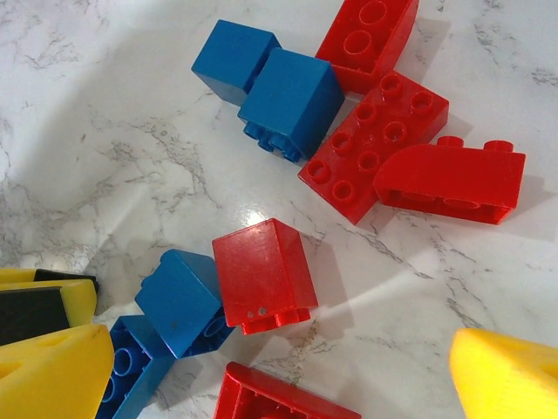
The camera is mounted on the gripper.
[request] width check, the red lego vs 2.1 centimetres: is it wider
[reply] yes
